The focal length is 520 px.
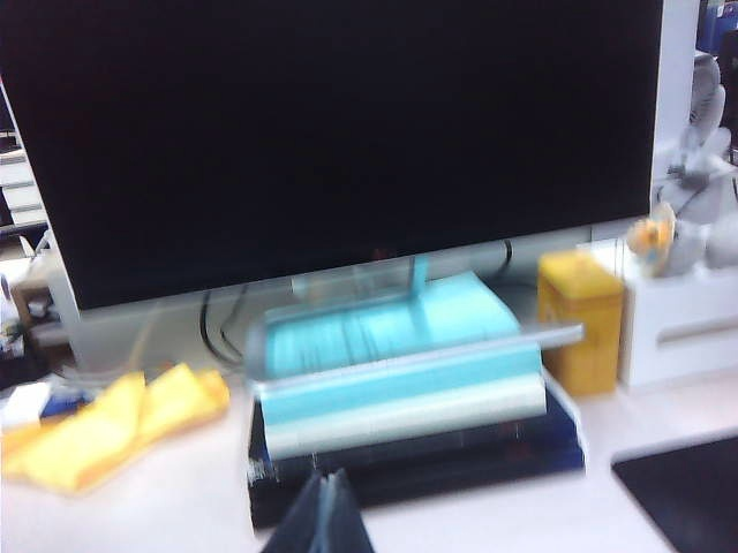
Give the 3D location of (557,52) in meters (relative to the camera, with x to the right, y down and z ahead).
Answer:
(0.153, -0.188, 0.444)

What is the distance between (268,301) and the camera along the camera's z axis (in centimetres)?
64.9

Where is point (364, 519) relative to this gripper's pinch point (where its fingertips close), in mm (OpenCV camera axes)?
(0, 169, 348)

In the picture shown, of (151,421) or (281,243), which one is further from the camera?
(151,421)

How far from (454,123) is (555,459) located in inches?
11.91

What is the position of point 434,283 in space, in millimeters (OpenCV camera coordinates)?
(71, 11, 630)

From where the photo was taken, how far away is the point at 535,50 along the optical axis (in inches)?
17.33

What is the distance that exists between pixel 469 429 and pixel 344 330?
0.538 feet

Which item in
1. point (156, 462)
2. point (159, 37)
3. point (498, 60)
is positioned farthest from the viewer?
point (156, 462)

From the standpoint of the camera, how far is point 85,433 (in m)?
0.55

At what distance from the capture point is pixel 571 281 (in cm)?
52.2

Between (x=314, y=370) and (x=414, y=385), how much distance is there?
0.09m

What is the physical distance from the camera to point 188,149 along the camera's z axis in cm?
41.8

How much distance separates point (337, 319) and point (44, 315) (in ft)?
1.34

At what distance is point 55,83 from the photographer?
38.7 cm

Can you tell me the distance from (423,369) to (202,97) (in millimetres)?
290

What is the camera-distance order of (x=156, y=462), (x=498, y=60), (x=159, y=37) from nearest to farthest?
(x=159, y=37), (x=498, y=60), (x=156, y=462)

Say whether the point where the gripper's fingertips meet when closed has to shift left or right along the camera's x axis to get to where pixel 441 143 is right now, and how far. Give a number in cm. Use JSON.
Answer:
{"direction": "right", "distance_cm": 6.5}

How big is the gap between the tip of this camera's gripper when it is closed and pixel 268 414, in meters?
0.38

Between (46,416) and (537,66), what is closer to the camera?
(537,66)

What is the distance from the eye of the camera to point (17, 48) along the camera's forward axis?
37.5 centimetres

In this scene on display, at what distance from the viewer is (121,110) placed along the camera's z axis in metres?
0.40

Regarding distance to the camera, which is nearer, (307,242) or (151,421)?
(307,242)

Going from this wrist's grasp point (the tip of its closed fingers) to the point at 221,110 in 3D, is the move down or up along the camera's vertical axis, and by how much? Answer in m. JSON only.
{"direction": "up", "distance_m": 0.166}

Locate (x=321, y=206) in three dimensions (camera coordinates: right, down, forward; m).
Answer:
(-0.047, -0.059, 0.453)

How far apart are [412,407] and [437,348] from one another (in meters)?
0.06

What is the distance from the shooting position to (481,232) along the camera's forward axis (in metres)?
0.49
